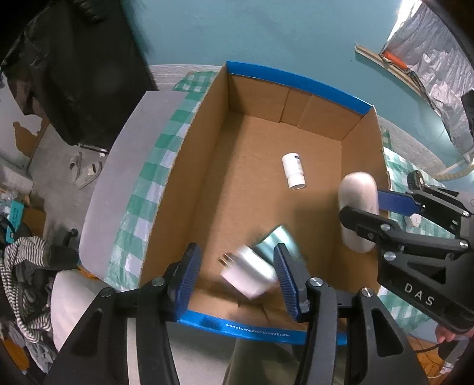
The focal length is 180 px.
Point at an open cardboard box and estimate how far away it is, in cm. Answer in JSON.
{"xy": [296, 77], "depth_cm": 19.1}
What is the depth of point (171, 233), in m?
0.180
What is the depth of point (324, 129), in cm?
27.2
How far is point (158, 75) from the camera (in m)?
0.830
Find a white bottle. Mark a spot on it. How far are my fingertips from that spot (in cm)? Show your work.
Where the fingertips would meet: at (235, 246), depth ≈ 13.1 cm
White bottle: at (293, 175), depth ≈ 24.5 cm
Ahead = object depth - fingertip depth = 24.5 - 13.1 = 11.4 cm
Right of the fingertips ≈ 8.2 cm
Down from the fingertips ≈ -6.9 cm
Distance = √(ahead² + right² + down²) = √(11.4² + 8.2² + (-6.9)²) = 15.6 cm
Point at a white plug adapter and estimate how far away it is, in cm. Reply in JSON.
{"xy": [249, 275], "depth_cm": 20.5}
